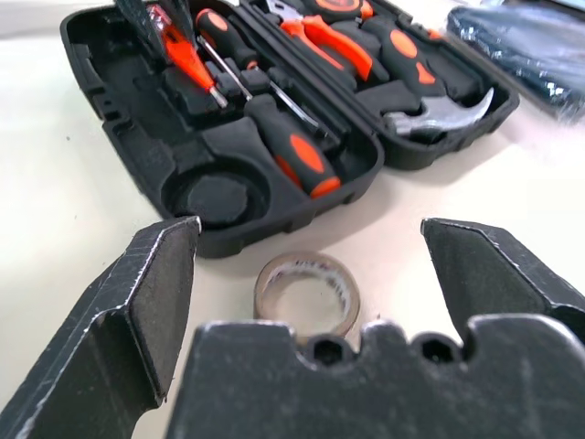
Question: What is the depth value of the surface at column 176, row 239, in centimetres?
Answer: 8.4 centimetres.

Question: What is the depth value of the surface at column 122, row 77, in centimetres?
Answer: 25.9 centimetres.

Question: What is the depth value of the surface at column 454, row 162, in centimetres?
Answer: 26.0 centimetres.

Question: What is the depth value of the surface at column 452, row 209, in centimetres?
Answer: 22.9 centimetres.

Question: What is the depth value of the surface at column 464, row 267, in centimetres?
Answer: 8.3 centimetres.

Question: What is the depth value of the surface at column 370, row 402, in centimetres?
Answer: 4.2 centimetres.

